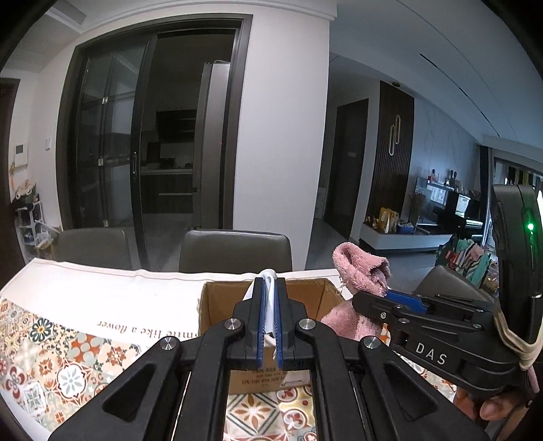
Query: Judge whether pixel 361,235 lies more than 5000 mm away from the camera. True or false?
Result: false
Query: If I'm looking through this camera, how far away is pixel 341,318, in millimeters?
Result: 178 mm
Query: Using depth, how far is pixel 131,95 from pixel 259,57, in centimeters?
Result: 94.8 cm
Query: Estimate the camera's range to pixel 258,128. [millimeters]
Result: 1216 mm
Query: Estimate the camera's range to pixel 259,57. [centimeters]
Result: 102.2 cm
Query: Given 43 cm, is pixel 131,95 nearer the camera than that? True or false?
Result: false
